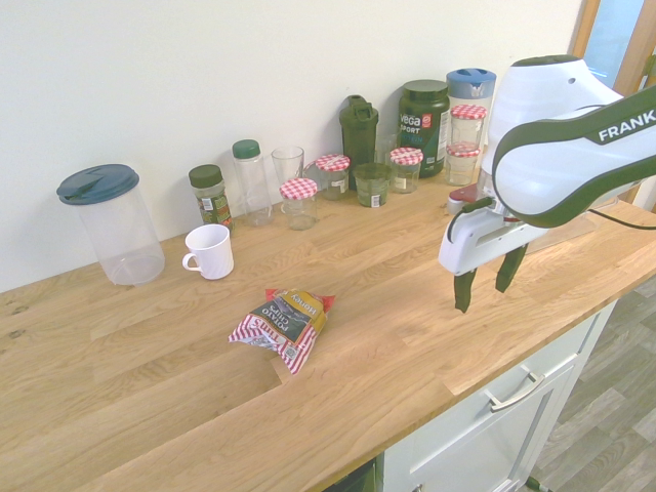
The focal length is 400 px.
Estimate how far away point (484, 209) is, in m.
0.506
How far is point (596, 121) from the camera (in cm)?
30.9
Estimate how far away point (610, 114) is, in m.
0.301
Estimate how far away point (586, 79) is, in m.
0.399
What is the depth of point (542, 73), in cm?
40.9
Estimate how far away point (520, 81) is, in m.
0.426
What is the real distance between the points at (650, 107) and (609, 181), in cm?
5.8
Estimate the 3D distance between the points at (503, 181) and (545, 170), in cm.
4.2
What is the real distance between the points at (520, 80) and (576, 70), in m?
0.051
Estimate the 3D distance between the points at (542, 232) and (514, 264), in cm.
6.2
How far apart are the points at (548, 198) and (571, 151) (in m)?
0.043
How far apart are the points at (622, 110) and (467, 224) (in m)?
0.215
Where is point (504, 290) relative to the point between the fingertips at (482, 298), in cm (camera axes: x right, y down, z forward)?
3.9, -1.2, 0.7
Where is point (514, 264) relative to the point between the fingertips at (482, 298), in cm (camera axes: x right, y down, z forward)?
3.9, -5.4, -2.4
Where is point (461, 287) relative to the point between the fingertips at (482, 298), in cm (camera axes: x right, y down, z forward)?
-4.9, -2.3, -5.0
